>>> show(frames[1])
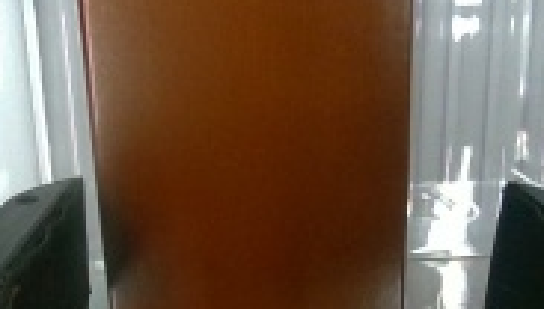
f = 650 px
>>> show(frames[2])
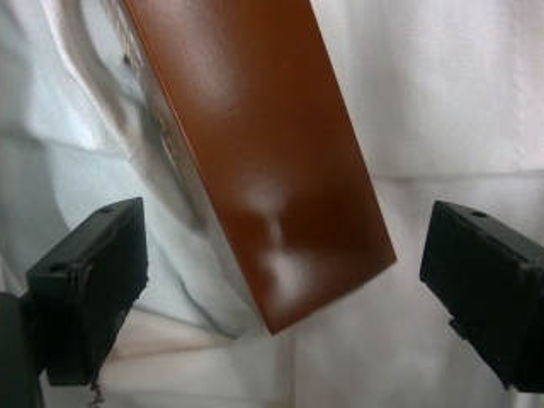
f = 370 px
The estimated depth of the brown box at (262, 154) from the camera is 10.2 centimetres.
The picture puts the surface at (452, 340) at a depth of 15.9 centimetres.
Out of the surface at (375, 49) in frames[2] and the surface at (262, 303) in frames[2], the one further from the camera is the surface at (375, 49) in frames[2].
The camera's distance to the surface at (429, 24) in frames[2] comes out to 13.5 centimetres.
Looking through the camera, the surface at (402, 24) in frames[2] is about 13.9 centimetres away.
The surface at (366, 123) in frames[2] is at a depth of 15.6 centimetres.
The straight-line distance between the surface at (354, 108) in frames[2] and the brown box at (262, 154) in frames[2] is 6.9 centimetres.
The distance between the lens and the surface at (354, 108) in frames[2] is 15.4 centimetres.
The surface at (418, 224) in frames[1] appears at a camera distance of 17.1 centimetres.
